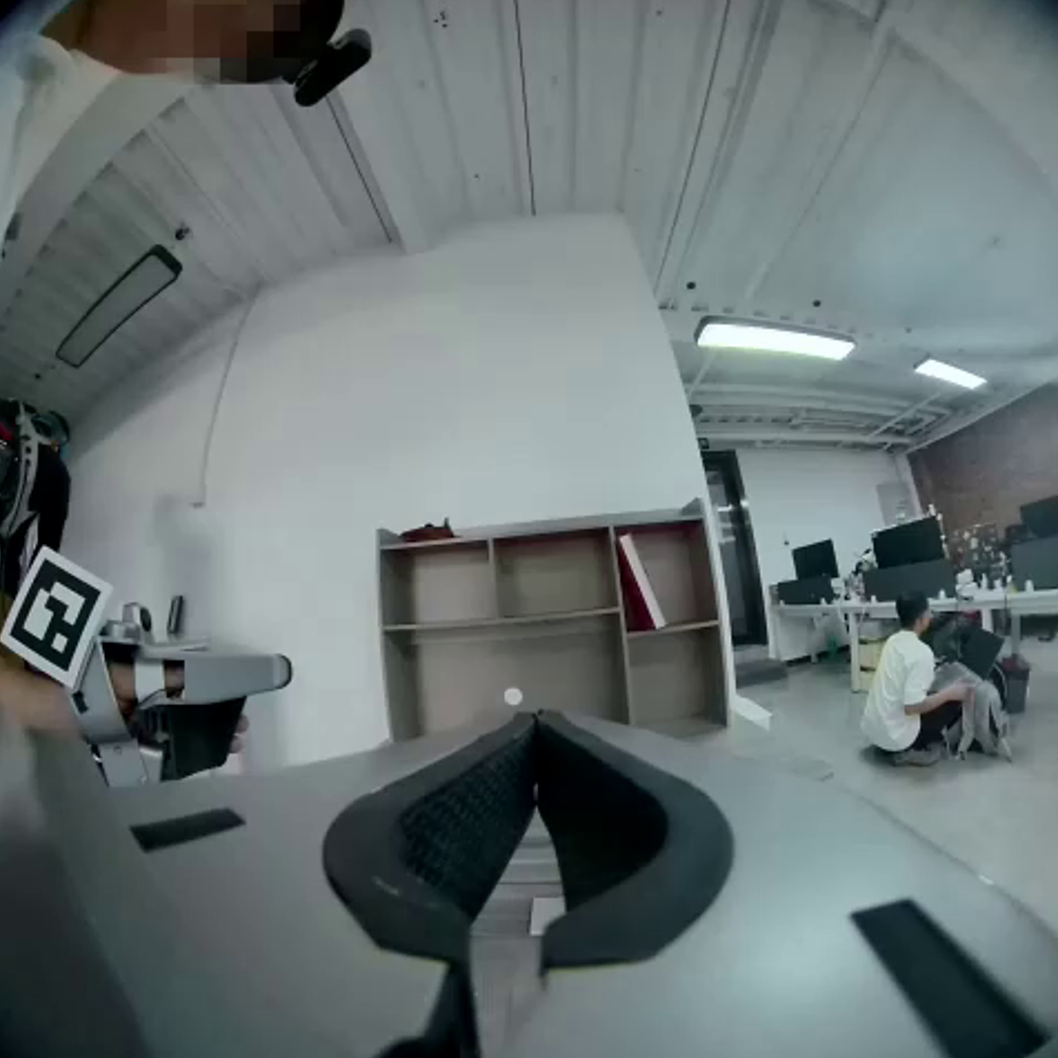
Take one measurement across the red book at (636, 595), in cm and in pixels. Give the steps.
Actual size ~ 21.1 cm
Endpoints: (618, 548), (650, 629)
Size in pixels = sqrt((650 - 618)**2 + (629 - 548)**2) = 87 px
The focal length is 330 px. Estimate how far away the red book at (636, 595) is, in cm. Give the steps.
Distance = focal length * actual size / size in pixels = 330 * 21.1 / 87 = 80.0 cm
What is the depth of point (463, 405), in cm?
107.4
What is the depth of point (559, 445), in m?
1.033
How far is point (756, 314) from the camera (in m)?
1.905
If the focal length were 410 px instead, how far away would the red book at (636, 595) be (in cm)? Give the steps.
Distance = focal length * actual size / size in pixels = 410 * 21.1 / 87 = 99.4 cm
